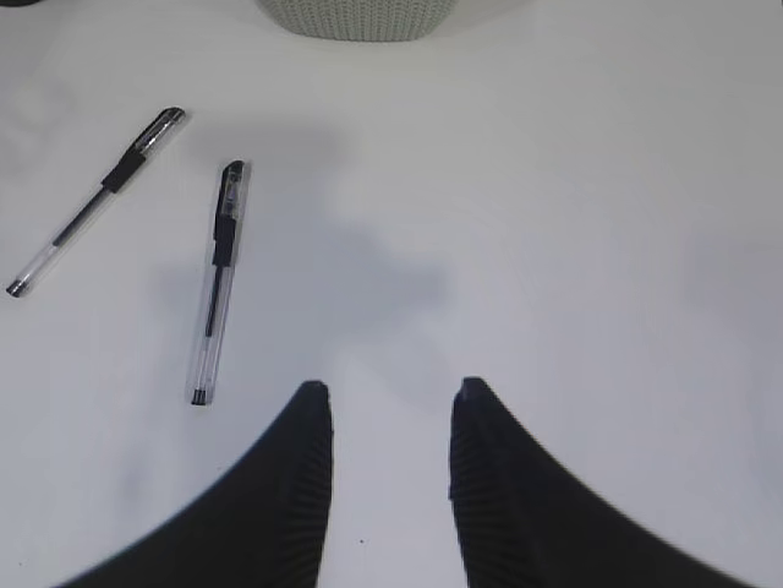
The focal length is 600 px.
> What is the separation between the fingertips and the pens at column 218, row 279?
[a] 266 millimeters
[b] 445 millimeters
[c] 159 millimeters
a
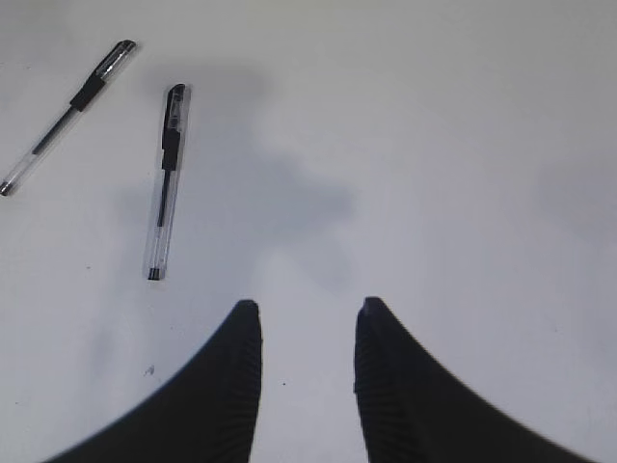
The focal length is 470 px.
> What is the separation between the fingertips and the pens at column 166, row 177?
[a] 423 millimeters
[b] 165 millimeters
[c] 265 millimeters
c
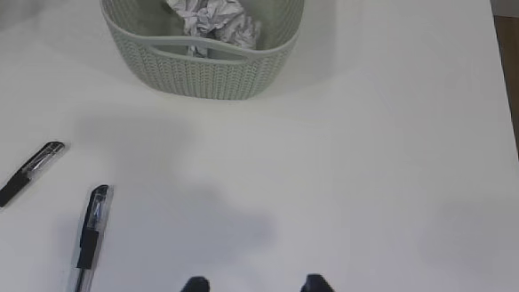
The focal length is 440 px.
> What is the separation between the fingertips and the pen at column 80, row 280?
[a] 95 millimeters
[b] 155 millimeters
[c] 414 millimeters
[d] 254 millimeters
d
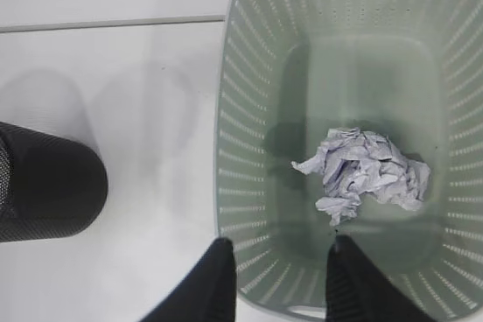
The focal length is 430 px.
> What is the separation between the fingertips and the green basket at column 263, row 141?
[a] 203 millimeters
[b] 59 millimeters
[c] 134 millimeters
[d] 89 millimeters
a
